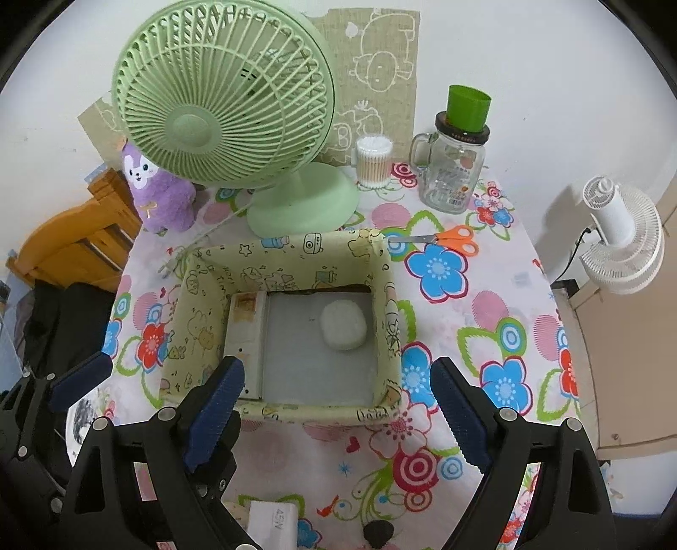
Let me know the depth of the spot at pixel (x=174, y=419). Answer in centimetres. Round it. 7 centimetres
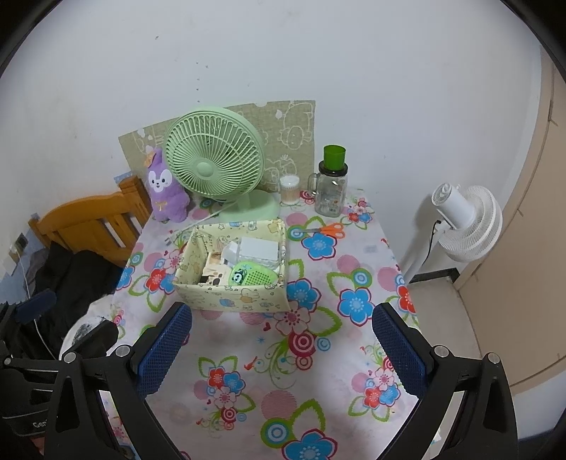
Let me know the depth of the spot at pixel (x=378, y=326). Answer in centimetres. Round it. 10 centimetres
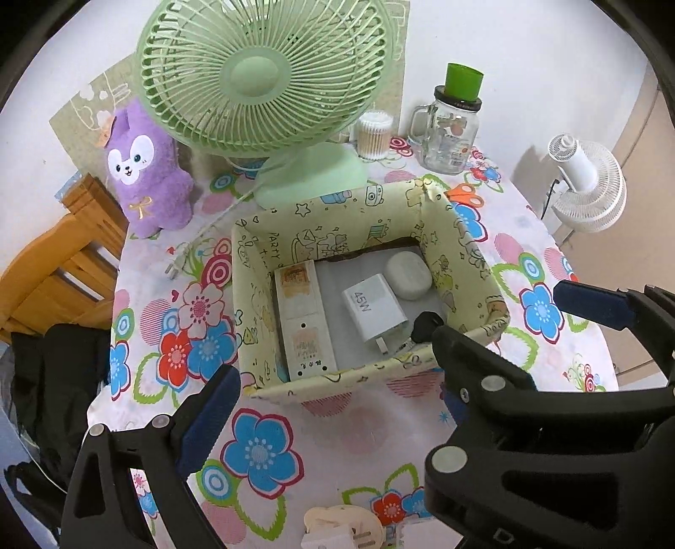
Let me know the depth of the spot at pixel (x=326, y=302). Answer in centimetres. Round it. 27 centimetres
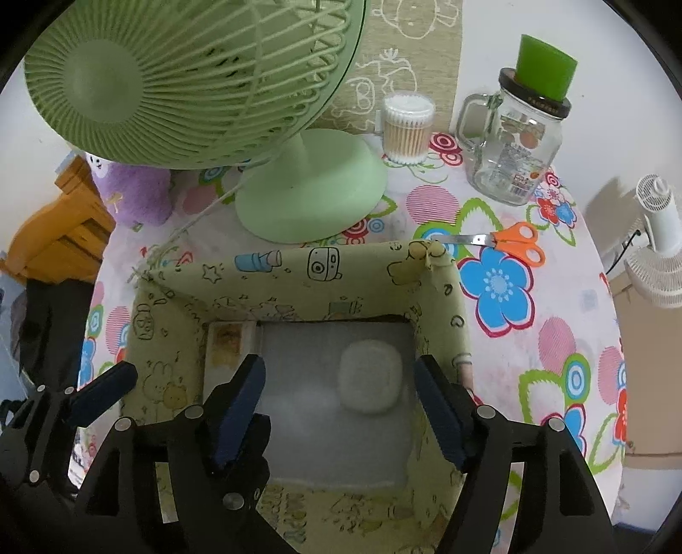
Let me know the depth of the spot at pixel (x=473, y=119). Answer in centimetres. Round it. 21 centimetres
